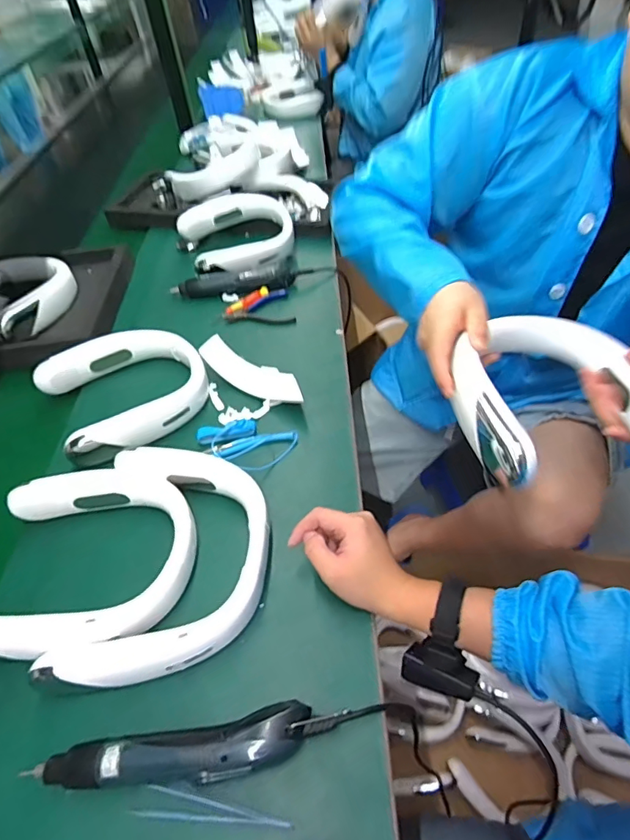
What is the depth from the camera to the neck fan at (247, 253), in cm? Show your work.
Edge pixels: (177, 232), (294, 232)
Real size across the line of sight ~ 22.6 cm
Size in pixels = 294 - 177 = 117 px
Focal length ~ 480 px
Depth = focal length * real size / size in pixels = 480 * 22.6 / 117 = 92.7 cm
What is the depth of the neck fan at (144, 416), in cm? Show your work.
Edge pixels: (65, 441), (209, 383)
Real size across the line of sight ~ 21.6 cm
Size in pixels = sqrt((209 - 65)**2 + (441 - 383)**2) = 155 px
Depth = focal length * real size / size in pixels = 480 * 21.6 / 155 = 66.9 cm
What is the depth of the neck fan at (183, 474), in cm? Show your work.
Edge pixels: (209, 454), (115, 688)
Real size across the line of sight ~ 26.5 cm
Size in pixels = sqrt((209 - 115)**2 + (688 - 454)**2) = 252 px
Depth = focal length * real size / size in pixels = 480 * 26.5 / 252 = 50.5 cm
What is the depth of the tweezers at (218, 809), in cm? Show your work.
Edge pixels: (131, 810), (290, 822)
Real size across the line of sight ~ 12.5 cm
Size in pixels = sqrt((290 - 131)**2 + (822 - 810)**2) = 159 px
Depth = focal length * real size / size in pixels = 480 * 12.5 / 159 = 37.7 cm
